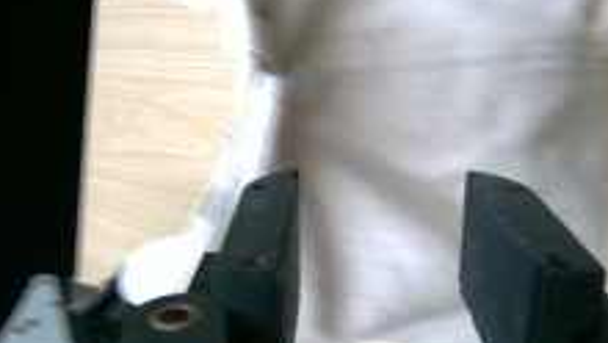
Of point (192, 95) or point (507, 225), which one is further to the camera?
point (192, 95)

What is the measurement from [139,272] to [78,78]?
49.3 centimetres

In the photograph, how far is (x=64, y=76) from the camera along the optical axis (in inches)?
31.56

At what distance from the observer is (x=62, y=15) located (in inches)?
30.92

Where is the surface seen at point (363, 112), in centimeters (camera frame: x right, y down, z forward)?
(1.8, -1.8, 18.1)

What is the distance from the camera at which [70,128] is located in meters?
0.816

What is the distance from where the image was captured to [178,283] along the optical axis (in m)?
0.373

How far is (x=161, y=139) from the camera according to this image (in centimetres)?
54.3

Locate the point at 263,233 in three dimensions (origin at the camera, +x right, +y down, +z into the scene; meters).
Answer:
(-0.005, 0.009, 0.082)

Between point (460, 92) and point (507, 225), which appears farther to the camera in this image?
point (460, 92)

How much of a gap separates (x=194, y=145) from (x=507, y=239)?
450 millimetres

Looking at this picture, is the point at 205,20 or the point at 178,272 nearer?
the point at 178,272

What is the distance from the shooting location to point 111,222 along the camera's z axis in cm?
59.5

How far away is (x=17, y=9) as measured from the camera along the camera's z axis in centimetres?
76.1

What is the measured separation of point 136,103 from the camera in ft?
1.857

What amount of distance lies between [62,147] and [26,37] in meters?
0.147

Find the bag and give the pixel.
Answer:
[424, 29]

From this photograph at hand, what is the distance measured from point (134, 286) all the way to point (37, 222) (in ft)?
1.632
